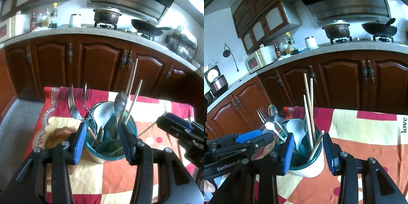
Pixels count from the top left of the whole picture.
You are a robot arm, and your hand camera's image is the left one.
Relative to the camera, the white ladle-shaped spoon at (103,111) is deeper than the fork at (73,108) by 2 inches.
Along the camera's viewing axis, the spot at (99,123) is 9 inches out.
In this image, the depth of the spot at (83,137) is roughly 4 inches.
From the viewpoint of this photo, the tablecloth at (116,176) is 8 inches away.
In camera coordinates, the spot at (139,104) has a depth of 16 inches.
